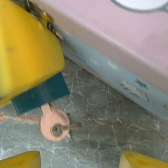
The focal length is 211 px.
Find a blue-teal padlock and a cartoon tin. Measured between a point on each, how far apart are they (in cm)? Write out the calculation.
Blue-teal padlock: pixel (40, 95), depth ≈ 8.7 cm
Cartoon tin: pixel (147, 46), depth ≈ 5.9 cm
Difference in the image plane ≈ 3.9 cm
Depth difference = 8.7 - 5.9 = 2.8 cm
Total distance = sqrt(difference in the image plane^2 + depth difference^2) = sqrt(3.9^2 + 2.8^2) = 4.8 cm
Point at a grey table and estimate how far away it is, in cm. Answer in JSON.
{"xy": [120, 142], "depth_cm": 14.1}
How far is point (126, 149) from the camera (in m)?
0.140
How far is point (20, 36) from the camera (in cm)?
7.0
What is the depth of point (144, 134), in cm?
13.9
